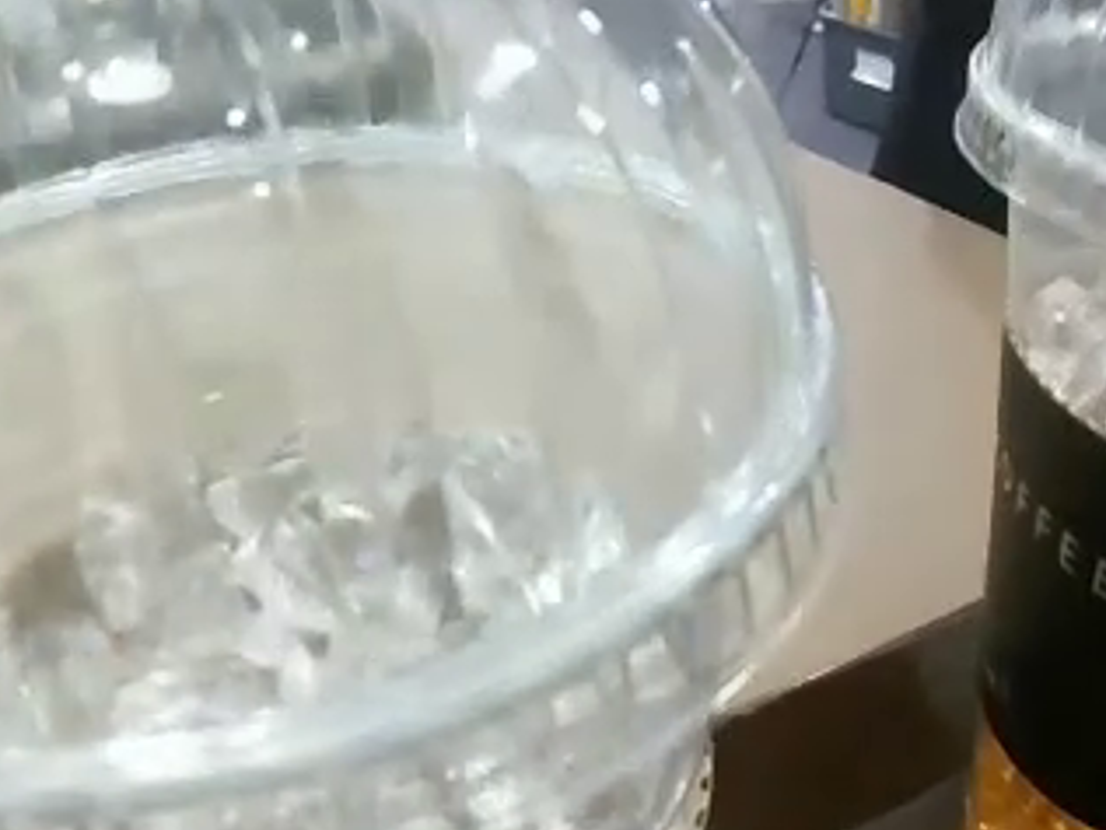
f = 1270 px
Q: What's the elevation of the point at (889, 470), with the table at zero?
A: 0 mm
